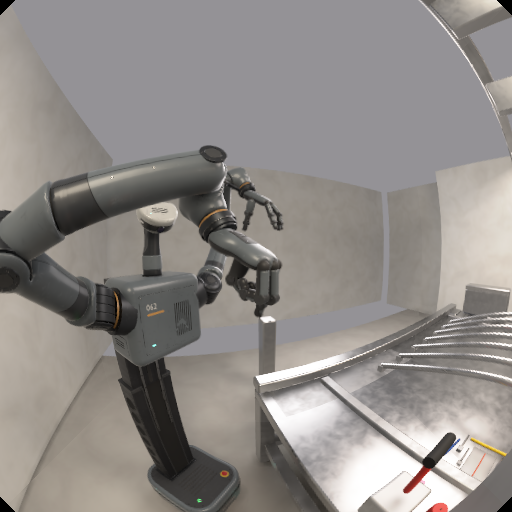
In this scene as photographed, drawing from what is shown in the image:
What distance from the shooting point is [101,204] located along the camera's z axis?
19.6 cm

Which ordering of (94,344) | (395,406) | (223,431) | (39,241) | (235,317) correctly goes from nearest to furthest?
(39,241)
(395,406)
(223,431)
(94,344)
(235,317)

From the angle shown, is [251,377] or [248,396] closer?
[248,396]

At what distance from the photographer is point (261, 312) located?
13.24 inches

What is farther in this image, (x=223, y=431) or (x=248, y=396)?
(x=248, y=396)

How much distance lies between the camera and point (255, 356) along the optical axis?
8.732 feet

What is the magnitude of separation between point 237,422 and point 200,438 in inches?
14.17

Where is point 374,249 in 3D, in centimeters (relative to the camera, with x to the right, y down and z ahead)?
(306.2, -16.8, 488.5)

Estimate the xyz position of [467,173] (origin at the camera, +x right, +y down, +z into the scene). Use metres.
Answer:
(3.506, -1.367, 2.048)

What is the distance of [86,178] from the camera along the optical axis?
18.0cm

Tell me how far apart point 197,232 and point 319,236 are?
2.471 meters

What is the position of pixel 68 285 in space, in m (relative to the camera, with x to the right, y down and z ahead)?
(-0.324, 0.051, 0.262)

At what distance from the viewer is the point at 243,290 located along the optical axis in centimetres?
30.2

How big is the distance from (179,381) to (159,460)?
4.859ft

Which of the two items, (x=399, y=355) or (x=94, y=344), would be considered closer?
(x=399, y=355)

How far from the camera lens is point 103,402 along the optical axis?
1.336 m

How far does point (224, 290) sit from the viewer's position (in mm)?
3740

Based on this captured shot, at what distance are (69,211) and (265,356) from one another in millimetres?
2031

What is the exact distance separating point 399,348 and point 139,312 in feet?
5.674

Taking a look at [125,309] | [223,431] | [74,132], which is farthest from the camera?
[74,132]

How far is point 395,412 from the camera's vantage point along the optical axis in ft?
2.170

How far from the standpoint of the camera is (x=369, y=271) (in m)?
4.853

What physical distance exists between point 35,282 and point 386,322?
4571 mm
